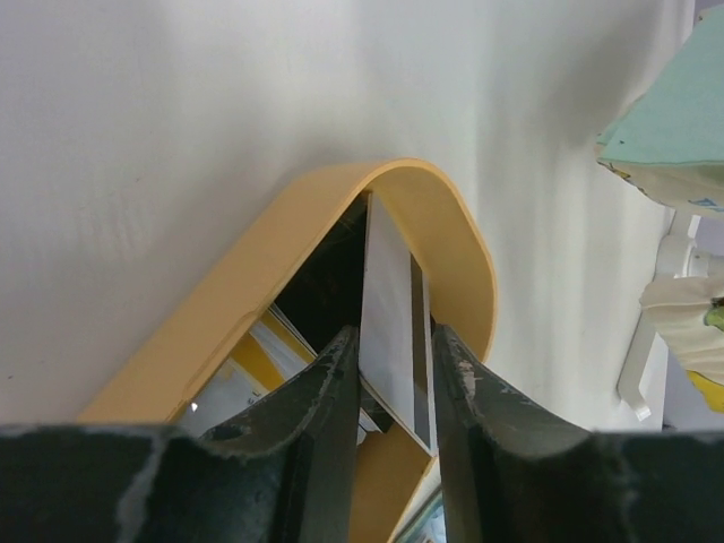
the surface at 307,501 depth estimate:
61 mm
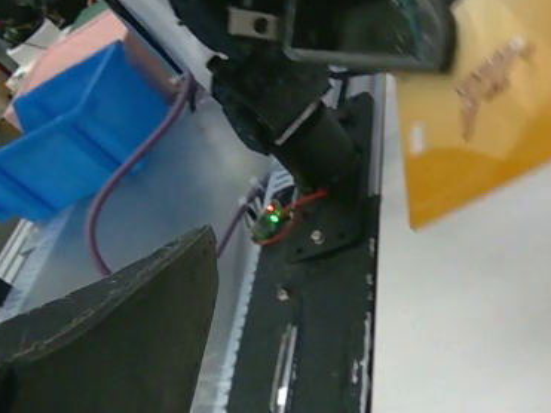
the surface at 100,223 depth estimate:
820 mm
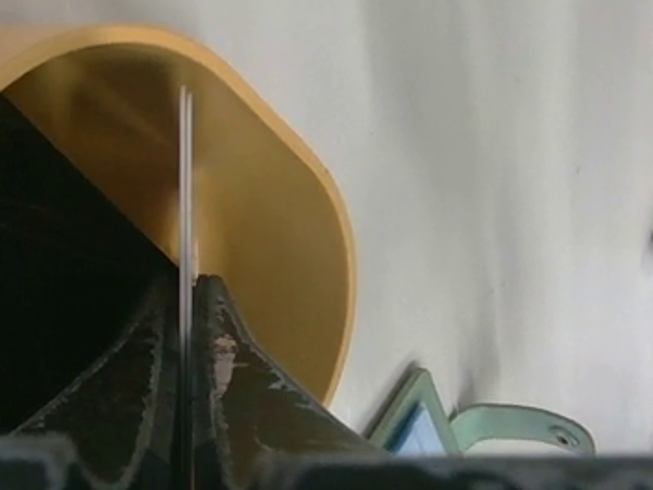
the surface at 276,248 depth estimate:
166 mm
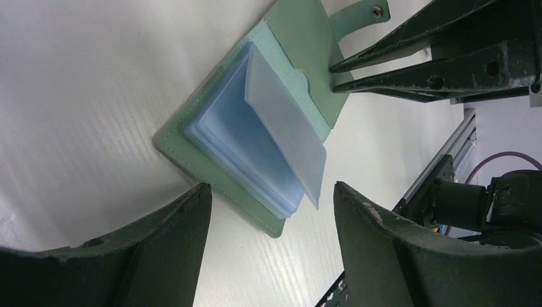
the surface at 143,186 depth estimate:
133 mm
